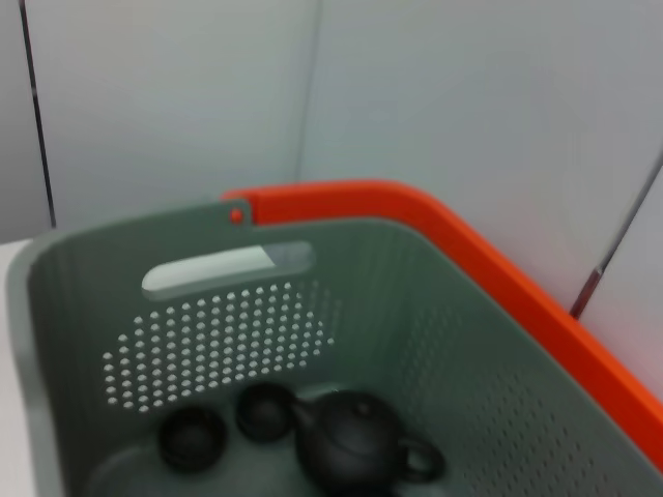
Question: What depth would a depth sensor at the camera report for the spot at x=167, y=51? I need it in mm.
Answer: About 632mm

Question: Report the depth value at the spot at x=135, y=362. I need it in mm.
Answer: About 409mm

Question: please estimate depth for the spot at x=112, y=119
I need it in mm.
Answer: About 660mm

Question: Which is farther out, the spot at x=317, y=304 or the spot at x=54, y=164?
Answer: The spot at x=54, y=164

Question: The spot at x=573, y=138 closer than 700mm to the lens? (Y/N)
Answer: Y

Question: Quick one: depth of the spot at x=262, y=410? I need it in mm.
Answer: About 473mm

